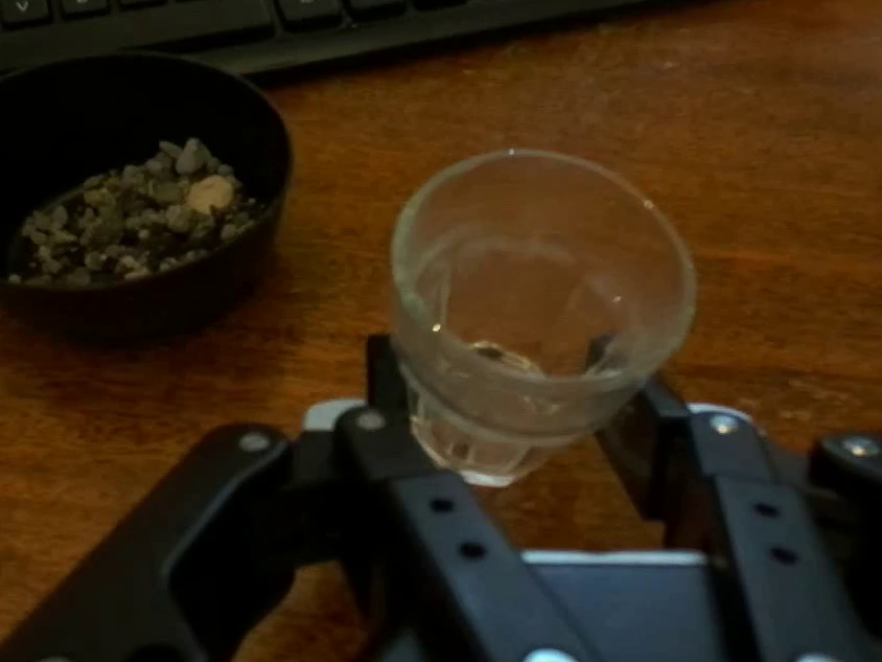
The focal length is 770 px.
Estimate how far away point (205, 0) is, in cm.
25.9
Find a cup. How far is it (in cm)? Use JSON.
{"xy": [543, 272], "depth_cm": 16.8}
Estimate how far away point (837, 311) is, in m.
0.21
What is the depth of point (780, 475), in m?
0.12
